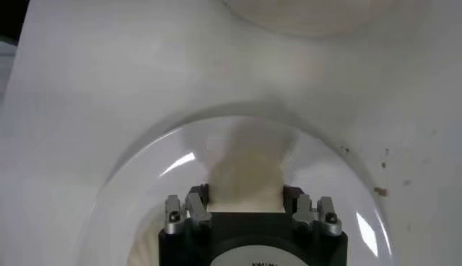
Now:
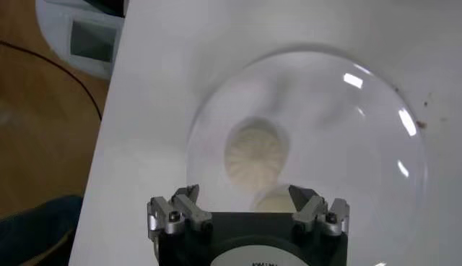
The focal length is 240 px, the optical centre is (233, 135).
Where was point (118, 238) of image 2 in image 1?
out of view
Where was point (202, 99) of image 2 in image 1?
[106, 178]
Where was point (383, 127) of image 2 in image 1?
[335, 201]
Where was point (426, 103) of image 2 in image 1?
[384, 164]
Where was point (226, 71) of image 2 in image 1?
[136, 140]
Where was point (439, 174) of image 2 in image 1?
[412, 255]
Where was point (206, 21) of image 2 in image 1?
[111, 80]
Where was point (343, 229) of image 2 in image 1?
on the gripper
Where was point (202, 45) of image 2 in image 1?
[106, 110]
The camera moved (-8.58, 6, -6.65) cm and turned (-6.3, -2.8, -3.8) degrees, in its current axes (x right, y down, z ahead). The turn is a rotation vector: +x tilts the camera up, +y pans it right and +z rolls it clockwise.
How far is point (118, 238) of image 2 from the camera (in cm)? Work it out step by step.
Same point in image 1: out of view, so can't triangulate
Depth by eye ≈ 34.3 cm
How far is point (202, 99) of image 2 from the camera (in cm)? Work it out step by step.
Same point in image 1: (106, 178)
Lens distortion: small
Without the rotation = (106, 178) rotated by (6.3, 2.8, 3.8) degrees = (120, 143)
Shift in x = 120 − 202 = -82 px
Pixels from centre = 120 − 233 = -113 px
Depth = (focal length × move right − pixels from centre × move ahead) / shift = (240 × (-8.58) − (-113) × (-6.65)) / (-82) = (-2059.2 − 751.45) / (-82) = -2810.65 / (-82) = 34.3 cm
